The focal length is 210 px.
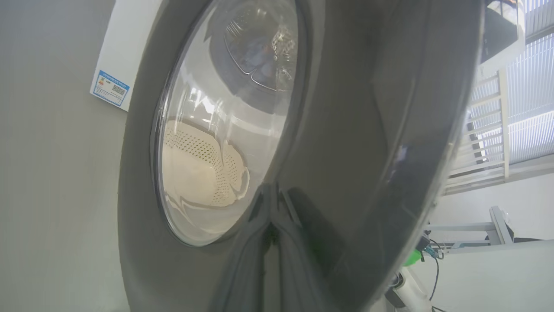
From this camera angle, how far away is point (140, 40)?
385 millimetres

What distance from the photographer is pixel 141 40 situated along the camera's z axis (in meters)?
0.386
